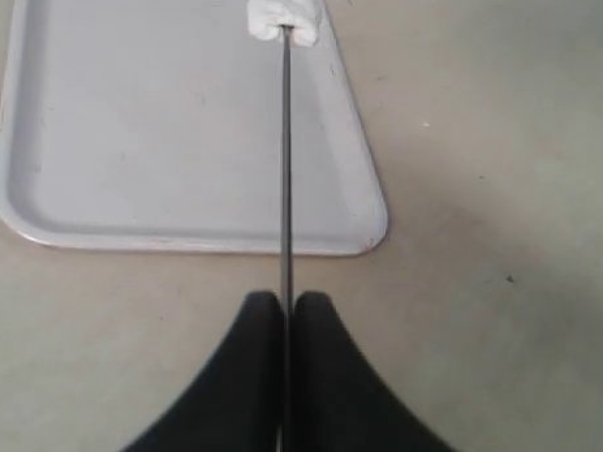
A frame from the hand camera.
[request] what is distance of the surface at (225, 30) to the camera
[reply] 0.397 m
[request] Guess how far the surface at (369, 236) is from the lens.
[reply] 0.336 m
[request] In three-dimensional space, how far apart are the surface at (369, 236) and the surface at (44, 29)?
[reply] 0.210 m
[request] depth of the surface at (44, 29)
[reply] 0.343 m
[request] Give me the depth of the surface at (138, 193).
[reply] 0.308 m
